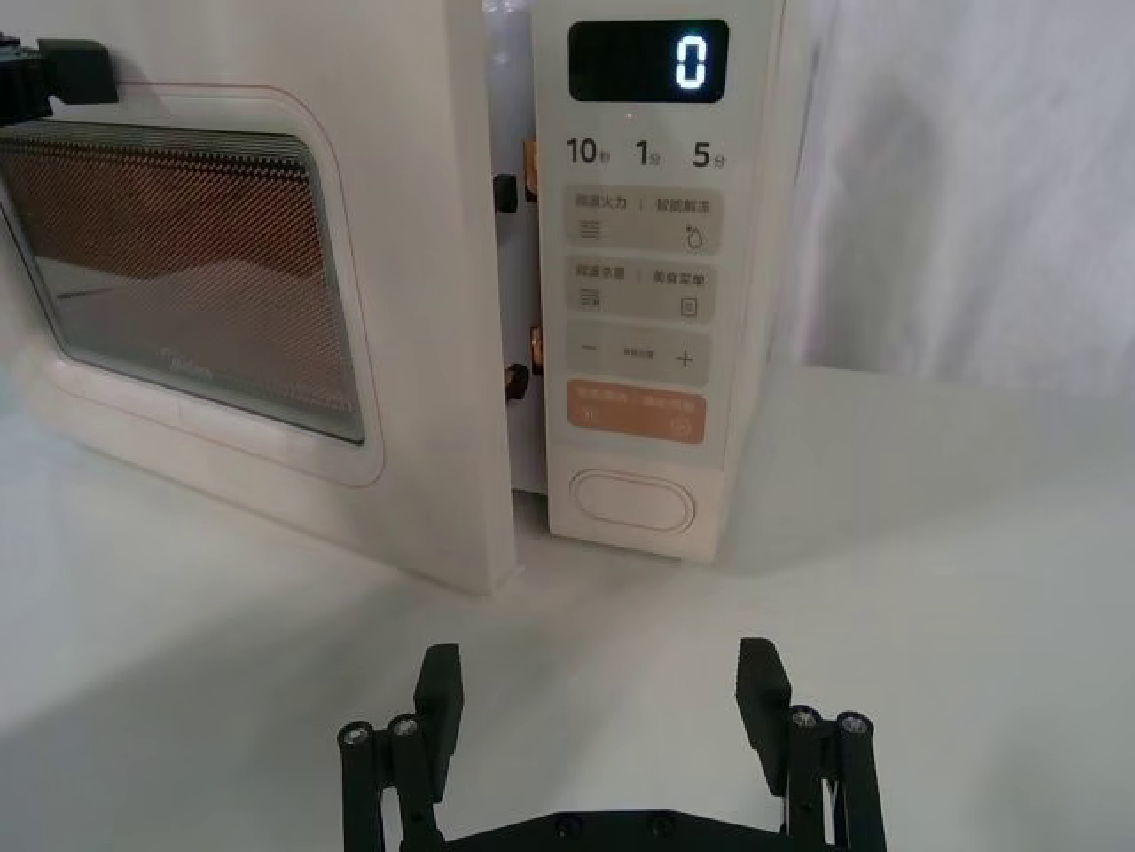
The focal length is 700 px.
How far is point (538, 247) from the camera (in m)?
0.274
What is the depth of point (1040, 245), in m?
0.510
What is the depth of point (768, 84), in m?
0.219
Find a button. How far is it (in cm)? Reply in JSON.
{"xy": [634, 501], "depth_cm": 31.5}
